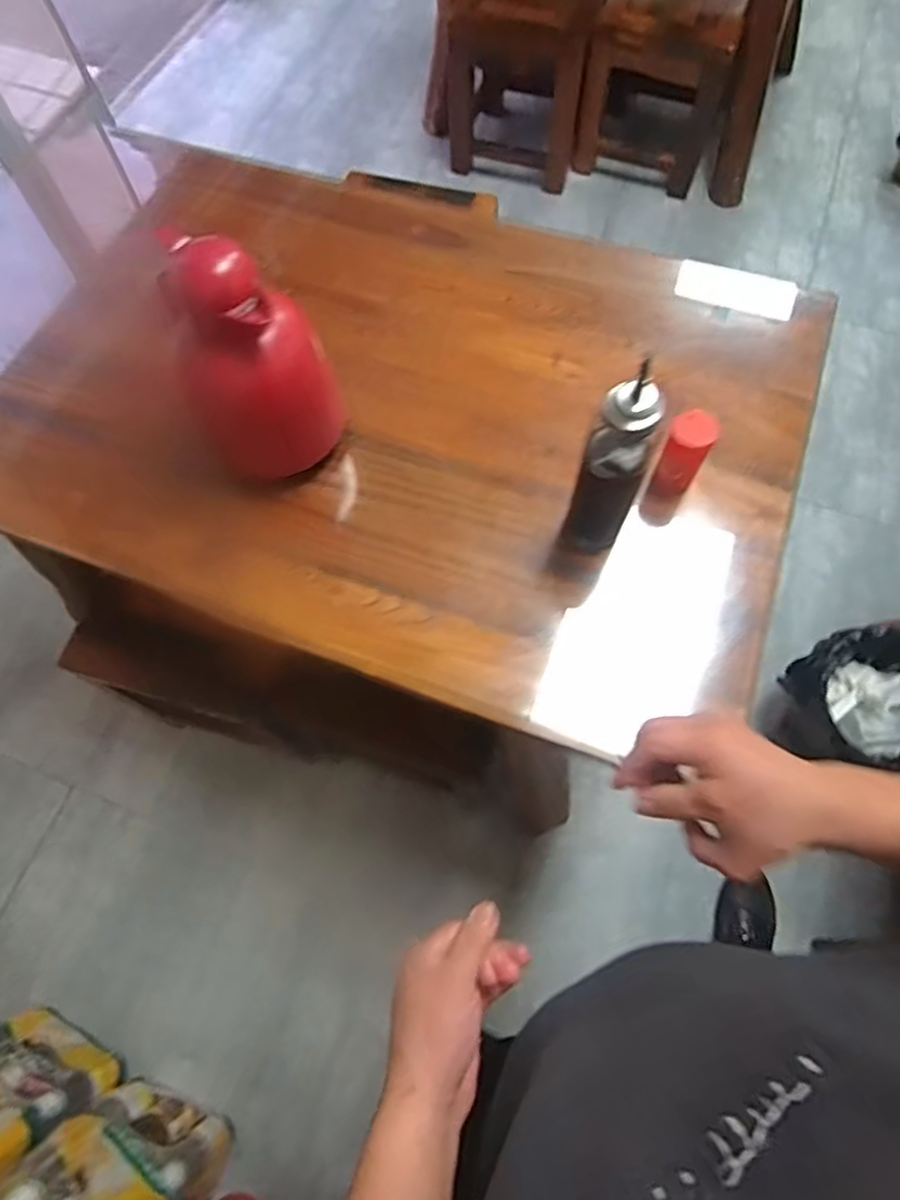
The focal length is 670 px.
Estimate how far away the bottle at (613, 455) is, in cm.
65.3
